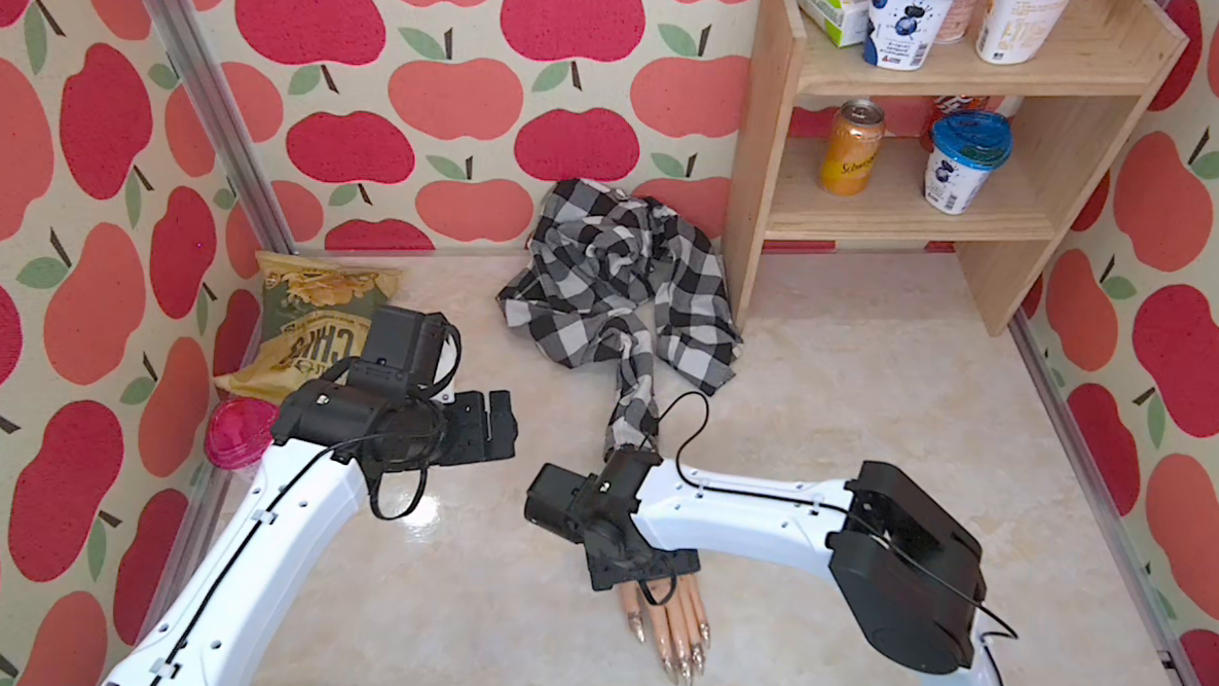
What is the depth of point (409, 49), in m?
1.003
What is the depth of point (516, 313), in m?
1.106
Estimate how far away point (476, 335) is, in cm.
113.8
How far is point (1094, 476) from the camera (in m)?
1.038
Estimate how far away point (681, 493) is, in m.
0.609
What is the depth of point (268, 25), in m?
0.974
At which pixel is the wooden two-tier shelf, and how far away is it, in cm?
(1099, 56), 82.9 cm
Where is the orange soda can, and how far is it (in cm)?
(854, 134), 93.3 cm
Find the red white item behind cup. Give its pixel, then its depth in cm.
(1006, 105), 106.0 cm
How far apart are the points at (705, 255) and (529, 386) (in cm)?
34.7
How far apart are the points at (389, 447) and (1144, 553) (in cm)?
95.1
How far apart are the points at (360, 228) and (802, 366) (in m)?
0.739
